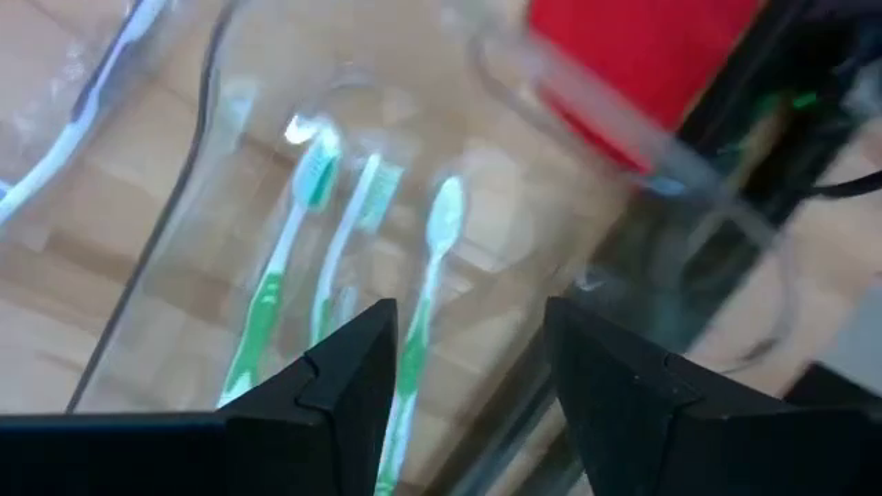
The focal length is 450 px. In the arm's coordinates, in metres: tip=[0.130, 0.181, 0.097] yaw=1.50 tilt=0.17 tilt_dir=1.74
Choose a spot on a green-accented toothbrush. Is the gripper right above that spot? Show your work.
Green-accented toothbrush: pixel (381, 174)
Going straight down, the gripper lands at: (427, 216)
Offset right in the picture ≈ -0.019 m
Offset up in the picture ≈ 0.019 m
Picture right, in the arm's axes = (cos(yaw), sin(yaw)) = (cos(1.50), sin(1.50)) = (0.071, 0.997)
Picture up, in the arm's axes = (-sin(yaw), cos(yaw)) = (-0.997, 0.071)
Move = offset right * picture right + offset up * picture up = -0.019 * (0.071, 0.997) + 0.019 * (-0.997, 0.071) = (-0.020, -0.018) m
Target = tip + move = (0.130, 0.181) + (-0.020, -0.018) = (0.110, 0.163) m
Length of the move = sqrt((-0.020)^2 + (-0.018)^2) = 0.027 m
Lined up (within 0.02 m)? 0.027 >= 0.02, so no
